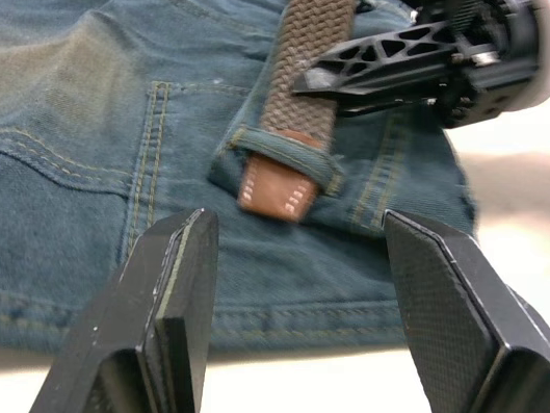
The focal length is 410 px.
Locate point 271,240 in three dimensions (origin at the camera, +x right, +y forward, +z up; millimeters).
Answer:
(-2, 169, -14)

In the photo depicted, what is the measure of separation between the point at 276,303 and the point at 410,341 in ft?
0.253

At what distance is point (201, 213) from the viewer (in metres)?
0.084

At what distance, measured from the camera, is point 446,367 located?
68mm

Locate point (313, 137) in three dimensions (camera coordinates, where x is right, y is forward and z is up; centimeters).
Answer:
(1.6, 17.4, 2.9)

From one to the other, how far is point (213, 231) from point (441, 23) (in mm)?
155

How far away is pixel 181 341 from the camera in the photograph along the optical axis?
0.198 feet

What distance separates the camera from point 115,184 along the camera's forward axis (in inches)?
6.43

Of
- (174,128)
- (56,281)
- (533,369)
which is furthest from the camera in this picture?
(174,128)

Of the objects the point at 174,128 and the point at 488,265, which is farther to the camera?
the point at 174,128

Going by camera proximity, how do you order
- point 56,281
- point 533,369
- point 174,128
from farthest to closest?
point 174,128, point 56,281, point 533,369

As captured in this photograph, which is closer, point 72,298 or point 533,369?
point 533,369

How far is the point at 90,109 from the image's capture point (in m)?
0.185

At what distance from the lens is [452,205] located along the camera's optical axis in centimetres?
17.3

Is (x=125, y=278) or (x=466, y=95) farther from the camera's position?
(x=466, y=95)

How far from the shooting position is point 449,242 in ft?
0.243

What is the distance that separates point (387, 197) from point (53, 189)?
13.1cm

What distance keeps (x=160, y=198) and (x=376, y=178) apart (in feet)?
0.305

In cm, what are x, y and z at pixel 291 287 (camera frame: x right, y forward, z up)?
(0.6, 16.0, -3.2)

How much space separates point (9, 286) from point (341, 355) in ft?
0.392

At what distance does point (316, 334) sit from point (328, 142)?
0.262ft

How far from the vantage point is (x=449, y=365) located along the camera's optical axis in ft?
0.221

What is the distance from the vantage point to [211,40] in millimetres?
259
